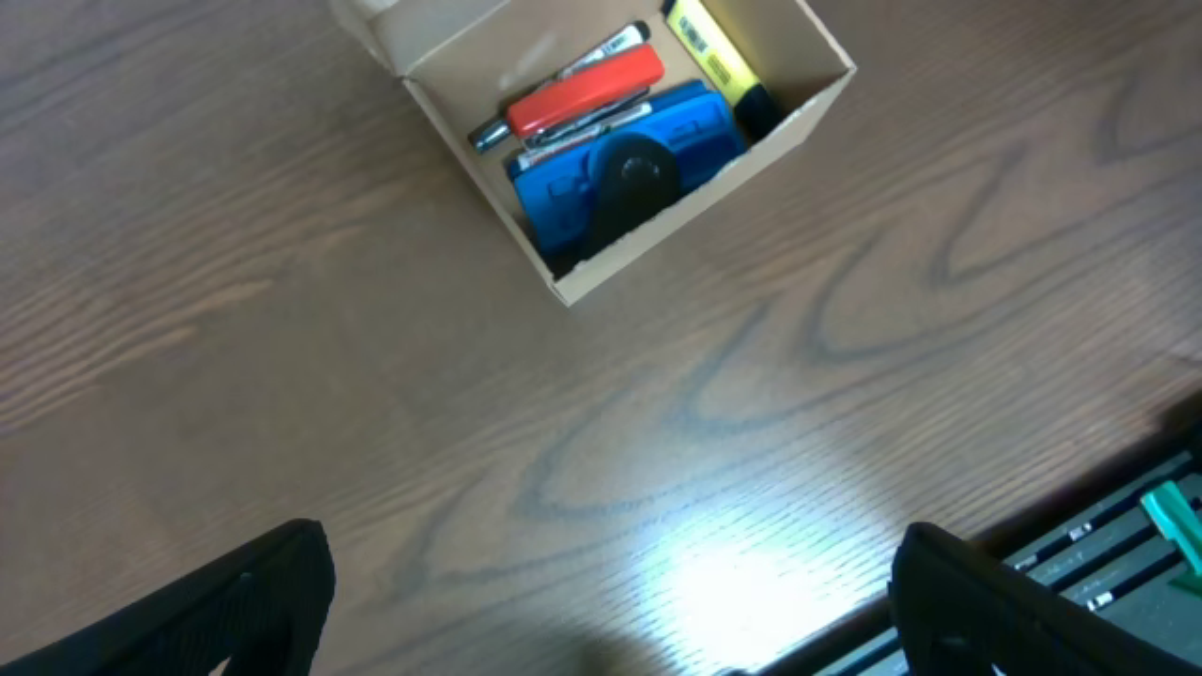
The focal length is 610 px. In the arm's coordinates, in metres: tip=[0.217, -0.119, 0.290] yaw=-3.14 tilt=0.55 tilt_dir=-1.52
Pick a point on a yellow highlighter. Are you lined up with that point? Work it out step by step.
Yellow highlighter: pixel (740, 81)
Going straight down, the gripper lands at: (613, 434)
Error right in the image: about 0.078 m
Error up in the image: about 0.224 m
Image right, in the arm's axes = (cos(yaw), sin(yaw)) = (cos(-3.14), sin(-3.14)) = (-1.000, -0.002)
Image up, in the arm's axes = (-sin(yaw), cos(yaw)) = (0.002, -1.000)
Move = error right * image right + error up * image up = 0.078 * (-1.000, -0.002) + 0.224 * (0.002, -1.000) = (-0.078, -0.224) m
New position = tip + move = (0.217, -0.119) + (-0.078, -0.224) = (0.139, -0.343) m
Distance to move = sqrt((-0.078)^2 + (-0.224)^2) = 0.237 m
Lined up (within 0.02 m)? 0.237 >= 0.02, so no
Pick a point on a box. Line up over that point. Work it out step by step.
Box: pixel (470, 49)
Going straight down, the gripper lands at: (613, 434)
Error right in the image: about -0.078 m
Error up in the image: about 0.206 m
Image right, in the arm's axes = (cos(yaw), sin(yaw)) = (cos(-3.14), sin(-3.14)) = (-1.000, -0.002)
Image up, in the arm's axes = (-sin(yaw), cos(yaw)) = (0.002, -1.000)
Move = error right * image right + error up * image up = -0.078 * (-1.000, -0.002) + 0.206 * (0.002, -1.000) = (0.078, -0.206) m
New position = tip + move = (0.217, -0.119) + (0.078, -0.206) = (0.295, -0.325) m
Distance to move = sqrt(0.078^2 + (-0.206)^2) = 0.220 m
Lined up to begin with (within 0.02 m)? 0.220 >= 0.02, so no
